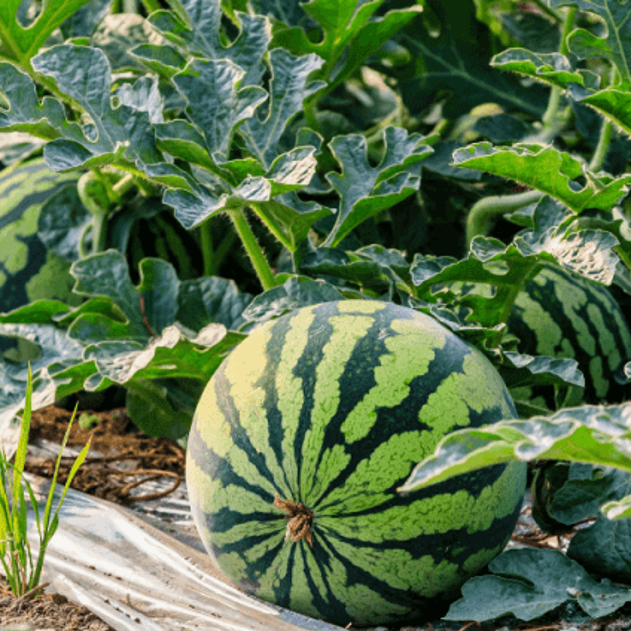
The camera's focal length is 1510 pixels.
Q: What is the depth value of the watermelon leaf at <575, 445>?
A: Around 90.3 cm.
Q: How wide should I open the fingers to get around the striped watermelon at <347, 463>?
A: Around 24.7 cm.
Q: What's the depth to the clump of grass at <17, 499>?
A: Around 125.0 cm.
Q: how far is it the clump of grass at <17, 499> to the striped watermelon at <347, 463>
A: Around 30.0 cm.
